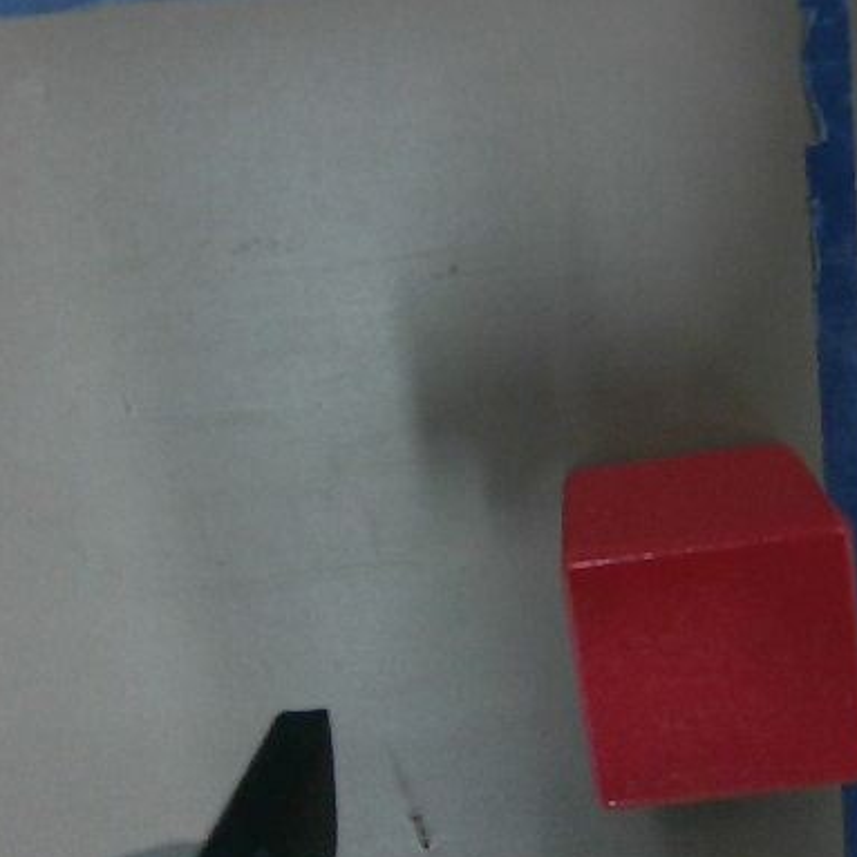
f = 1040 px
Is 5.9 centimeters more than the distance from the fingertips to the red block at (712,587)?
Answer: yes
